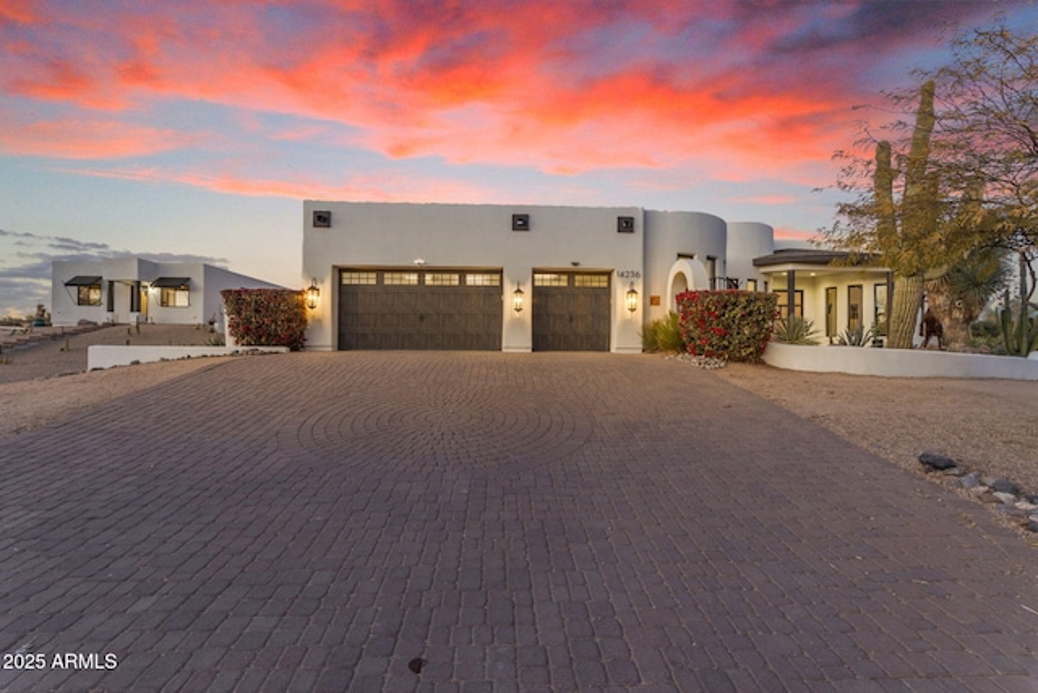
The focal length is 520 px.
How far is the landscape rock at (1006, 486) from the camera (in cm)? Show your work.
Opposite edges: (986, 483), (1020, 489)
True size ≈ 31.7 cm
Size in the image = sqrt((1020 - 986)^2 + (489 - 483)^2) = 35 px
Distance = focal length * true size / size in the image = 520 * 31.7 / 35 = 471.0 cm
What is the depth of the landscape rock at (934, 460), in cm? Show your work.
Opposite edges: (917, 458), (956, 466)
True size ≈ 40.9 cm
Size in the image = sqrt((956 - 917)^2 + (466 - 458)^2) = 40 px
Distance = focal length * true size / size in the image = 520 * 40.9 / 40 = 531.7 cm
